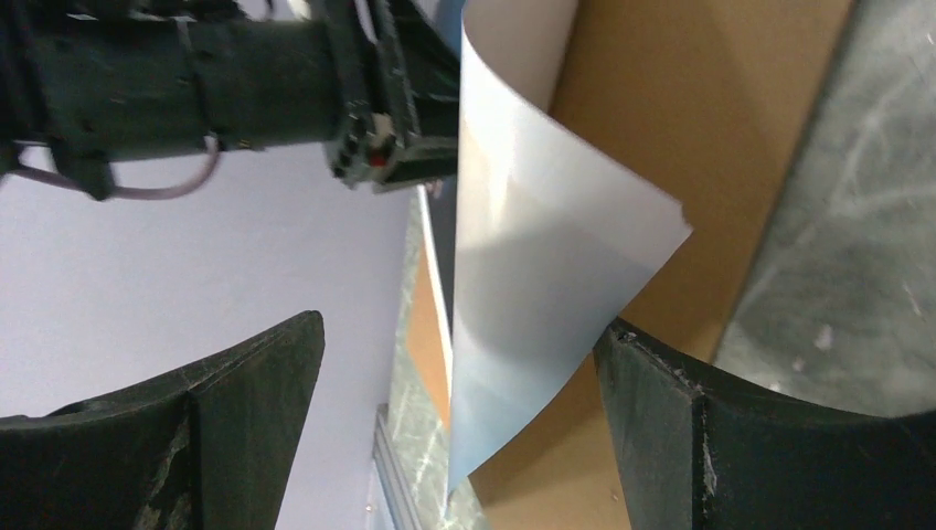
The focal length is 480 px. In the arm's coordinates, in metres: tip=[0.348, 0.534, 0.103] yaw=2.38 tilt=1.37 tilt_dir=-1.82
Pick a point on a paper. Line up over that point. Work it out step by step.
Paper: at (570, 231)
Where the gripper would land: (660, 325)
Error right in the picture ≈ 0.046 m (as if seen from straight overhead; perspective puts the point's pixel left of the landing spot)
Error up in the picture ≈ 0.020 m
Picture right, in the arm's axes = (cos(yaw), sin(yaw)) = (cos(2.38), sin(2.38)) = (-0.724, 0.690)
Picture up, in the arm's axes = (-sin(yaw), cos(yaw)) = (-0.690, -0.724)
Move = error right × picture right + error up × picture up = 0.046 × (-0.724, 0.690) + 0.020 × (-0.690, -0.724) = (-0.047, 0.017) m
Goal = tip + move = (0.348, 0.534) + (-0.047, 0.017) = (0.301, 0.551) m
Distance to move = √((-0.047)² + 0.017²) = 0.050 m
Already lined up (within 0.02 m)? 0.050 ≥ 0.02, so no
